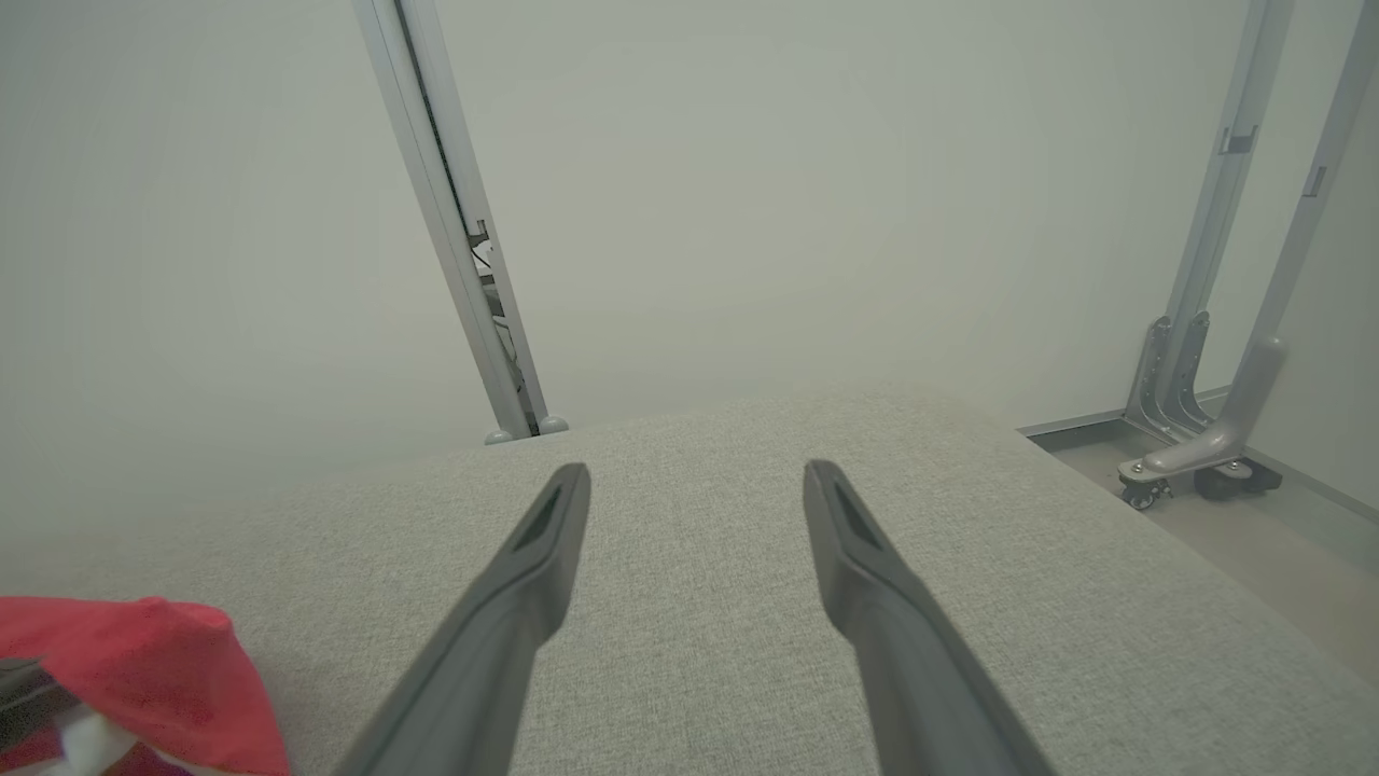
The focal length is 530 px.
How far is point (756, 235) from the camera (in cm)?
66.4
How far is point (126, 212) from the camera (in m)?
0.54
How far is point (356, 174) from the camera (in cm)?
56.2
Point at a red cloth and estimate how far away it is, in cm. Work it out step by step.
Position in the image: (145, 655)
Edge pixels: (136, 736), (158, 598)
Size in the image = sqrt((158 - 136)^2 + (736 - 598)^2) = 140 px
Actual size ≈ 3.8 cm
Distance from the camera = focal length * actual size / size in the image = 530 * 3.8 / 140 = 14.4 cm
